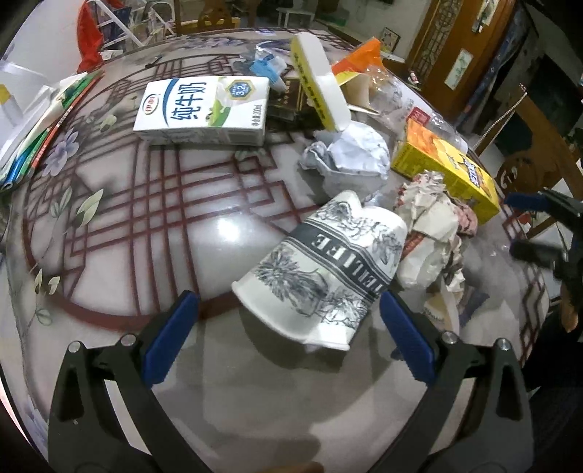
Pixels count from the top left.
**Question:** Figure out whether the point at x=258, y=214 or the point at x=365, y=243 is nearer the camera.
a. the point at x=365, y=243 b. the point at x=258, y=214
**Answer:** a.

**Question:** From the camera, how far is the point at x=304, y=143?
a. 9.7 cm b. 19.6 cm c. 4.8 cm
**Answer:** b.

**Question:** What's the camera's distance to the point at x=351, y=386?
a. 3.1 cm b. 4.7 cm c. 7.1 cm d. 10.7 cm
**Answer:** d.

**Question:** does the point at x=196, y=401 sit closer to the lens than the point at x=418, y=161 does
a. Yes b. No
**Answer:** a.

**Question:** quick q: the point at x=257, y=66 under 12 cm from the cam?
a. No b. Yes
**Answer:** a.

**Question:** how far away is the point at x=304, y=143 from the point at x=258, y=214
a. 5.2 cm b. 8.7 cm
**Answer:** b.

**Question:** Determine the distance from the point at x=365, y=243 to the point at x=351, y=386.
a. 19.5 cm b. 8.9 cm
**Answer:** b.

